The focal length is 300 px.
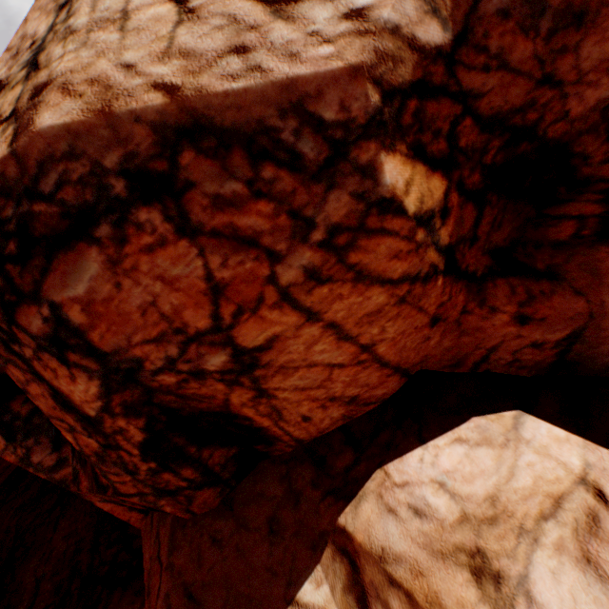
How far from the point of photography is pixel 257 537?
445 centimetres

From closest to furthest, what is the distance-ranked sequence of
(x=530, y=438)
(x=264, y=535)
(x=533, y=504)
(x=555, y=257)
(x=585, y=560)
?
(x=585, y=560) → (x=533, y=504) → (x=530, y=438) → (x=555, y=257) → (x=264, y=535)

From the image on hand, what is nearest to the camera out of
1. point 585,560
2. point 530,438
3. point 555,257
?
point 585,560

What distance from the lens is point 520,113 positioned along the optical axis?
3.42m

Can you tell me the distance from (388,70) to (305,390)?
3624 mm

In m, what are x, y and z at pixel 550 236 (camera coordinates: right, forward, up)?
(3.43, 4.25, 0.95)

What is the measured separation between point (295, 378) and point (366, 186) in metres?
2.40

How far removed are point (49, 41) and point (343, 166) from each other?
3702 millimetres

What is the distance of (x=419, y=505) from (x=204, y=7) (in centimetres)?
588

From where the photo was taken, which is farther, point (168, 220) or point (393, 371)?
point (393, 371)

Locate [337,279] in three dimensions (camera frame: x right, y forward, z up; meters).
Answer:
(0.34, 3.17, 0.26)

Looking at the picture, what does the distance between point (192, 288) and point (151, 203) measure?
936 millimetres

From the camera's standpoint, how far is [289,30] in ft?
9.56

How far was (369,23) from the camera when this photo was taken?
2805mm

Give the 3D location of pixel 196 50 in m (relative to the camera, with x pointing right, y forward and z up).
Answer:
(-1.05, 2.96, 2.46)

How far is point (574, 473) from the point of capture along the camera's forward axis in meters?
2.97

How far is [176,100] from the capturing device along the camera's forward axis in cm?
281

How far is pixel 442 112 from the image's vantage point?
126 inches

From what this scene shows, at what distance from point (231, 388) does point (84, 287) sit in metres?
2.01

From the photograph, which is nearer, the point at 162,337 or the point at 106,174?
the point at 106,174

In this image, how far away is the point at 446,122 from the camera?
10.6 feet

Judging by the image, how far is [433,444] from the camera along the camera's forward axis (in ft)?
12.8
